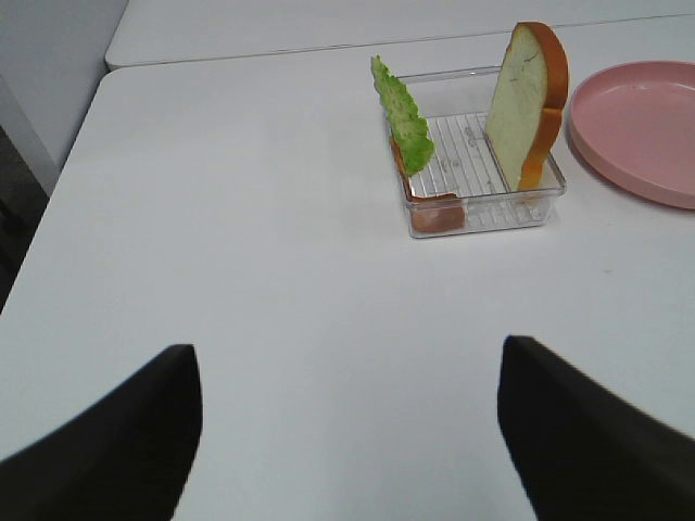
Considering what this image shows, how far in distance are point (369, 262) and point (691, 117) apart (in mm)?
377

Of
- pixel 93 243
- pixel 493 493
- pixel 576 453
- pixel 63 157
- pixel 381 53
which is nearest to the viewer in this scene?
pixel 576 453

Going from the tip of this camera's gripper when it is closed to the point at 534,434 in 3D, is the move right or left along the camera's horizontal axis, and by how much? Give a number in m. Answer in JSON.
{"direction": "right", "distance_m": 0.036}

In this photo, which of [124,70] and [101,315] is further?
[124,70]

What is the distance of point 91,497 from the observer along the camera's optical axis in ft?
0.237

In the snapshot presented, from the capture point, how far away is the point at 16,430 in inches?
14.83

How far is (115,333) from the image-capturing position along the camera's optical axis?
16.73 inches

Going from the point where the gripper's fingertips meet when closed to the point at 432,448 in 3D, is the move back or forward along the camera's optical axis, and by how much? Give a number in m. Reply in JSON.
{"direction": "forward", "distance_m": 0.232}

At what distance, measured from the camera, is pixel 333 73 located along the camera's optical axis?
659 mm

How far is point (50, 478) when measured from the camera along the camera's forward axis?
0.069 m

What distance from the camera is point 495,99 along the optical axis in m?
0.522

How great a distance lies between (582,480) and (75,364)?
40.8cm

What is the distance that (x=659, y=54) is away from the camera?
64.5 centimetres

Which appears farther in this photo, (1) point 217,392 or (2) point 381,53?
(2) point 381,53

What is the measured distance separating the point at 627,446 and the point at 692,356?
1.242ft

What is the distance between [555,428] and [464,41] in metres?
0.671

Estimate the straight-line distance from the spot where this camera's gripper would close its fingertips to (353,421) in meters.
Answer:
0.264

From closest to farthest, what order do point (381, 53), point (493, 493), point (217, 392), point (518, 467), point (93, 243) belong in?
point (518, 467)
point (493, 493)
point (217, 392)
point (93, 243)
point (381, 53)

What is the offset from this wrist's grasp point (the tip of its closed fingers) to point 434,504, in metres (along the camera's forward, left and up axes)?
(0.210, -0.055, -0.132)

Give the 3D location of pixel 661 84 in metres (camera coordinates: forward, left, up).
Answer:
(0.584, -0.342, 0.165)

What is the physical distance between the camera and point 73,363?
410 mm

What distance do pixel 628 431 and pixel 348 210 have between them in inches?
16.86

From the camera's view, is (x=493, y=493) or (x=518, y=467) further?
(x=493, y=493)

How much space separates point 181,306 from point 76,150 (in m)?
0.261

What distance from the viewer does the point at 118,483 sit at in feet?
0.266

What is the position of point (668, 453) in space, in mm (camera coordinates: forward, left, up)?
(73, -44, -29)

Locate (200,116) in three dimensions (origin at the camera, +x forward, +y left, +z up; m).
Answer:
(0.614, 0.166, 0.137)
